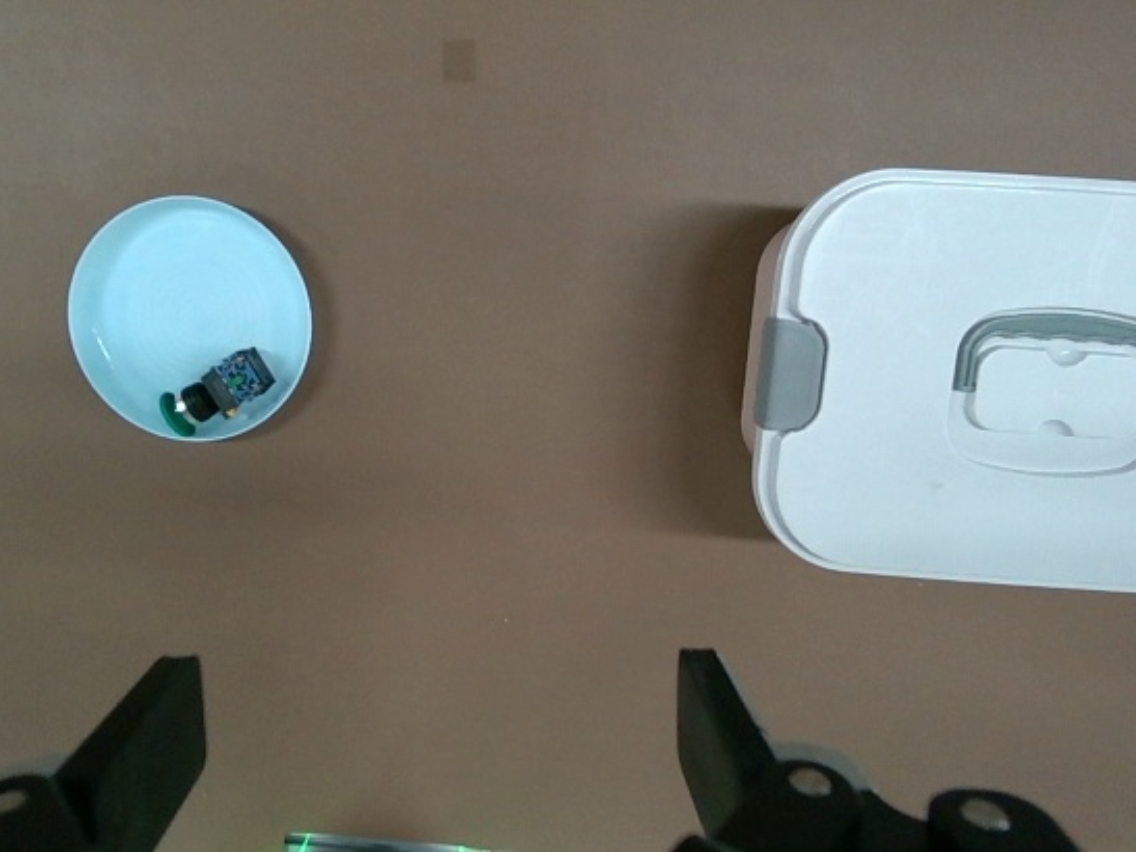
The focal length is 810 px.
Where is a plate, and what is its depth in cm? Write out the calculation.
Pixel: (183, 281)
Edge pixels: (69, 318), (310, 318)
Size in the image = 310 - 69 = 241 px
Real size ~ 18.3 cm
Distance = focal length * real size / size in the image = 810 * 18.3 / 241 = 61.5 cm
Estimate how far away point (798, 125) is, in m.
0.583
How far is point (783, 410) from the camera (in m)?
0.459
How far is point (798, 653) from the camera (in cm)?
65.0
